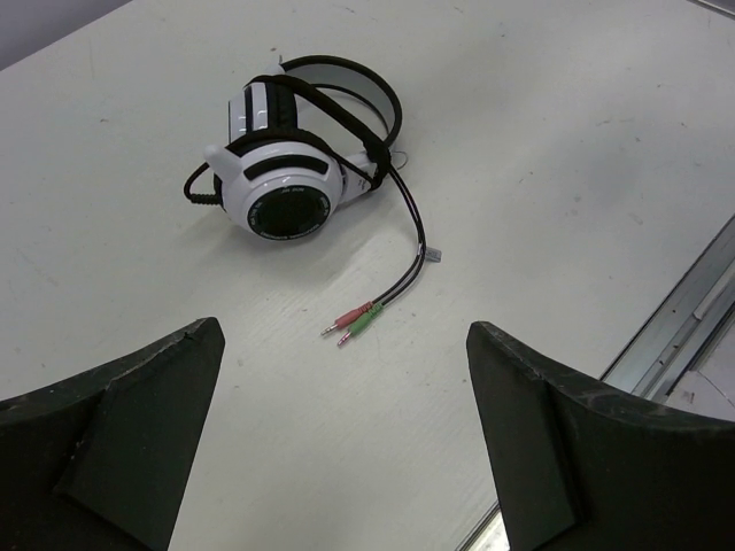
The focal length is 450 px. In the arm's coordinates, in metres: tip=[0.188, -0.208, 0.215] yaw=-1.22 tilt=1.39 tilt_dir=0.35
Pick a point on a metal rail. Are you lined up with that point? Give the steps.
Metal rail: at (678, 321)
Spot straight below the gripper: (362, 436)
Error right in the image ~ 0.251 m
Error up in the image ~ 0.084 m
Image right, in the arm's axes = (cos(yaw), sin(yaw)) = (cos(-1.22), sin(-1.22)) = (0.344, -0.939)
Image up, in the arm's axes = (-sin(yaw), cos(yaw)) = (0.939, 0.344)
Move = error right * image right + error up * image up = 0.251 * (0.344, -0.939) + 0.084 * (0.939, 0.344) = (0.165, -0.207) m
New position = tip + move = (0.188, -0.208) + (0.165, -0.207) = (0.353, -0.415) m
Distance to move = sqrt(0.165**2 + (-0.207)**2) = 0.265 m
Lined up (within 0.02 m)? 0.265 >= 0.02, so no
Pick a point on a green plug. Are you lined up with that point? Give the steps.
Green plug: at (357, 325)
Spot straight below the gripper: (362, 436)
Error right in the image ~ -0.003 m
Error up in the image ~ 0.085 m
Image right, in the arm's axes = (cos(yaw), sin(yaw)) = (cos(-1.22), sin(-1.22)) = (0.344, -0.939)
Image up, in the arm's axes = (-sin(yaw), cos(yaw)) = (0.939, 0.344)
Move = error right * image right + error up * image up = -0.003 * (0.344, -0.939) + 0.085 * (0.939, 0.344) = (0.079, 0.032) m
New position = tip + move = (0.188, -0.208) + (0.079, 0.032) = (0.267, -0.176) m
Distance to move = sqrt(0.079**2 + 0.032**2) = 0.085 m
Lined up (within 0.02 m)? 0.085 >= 0.02, so no
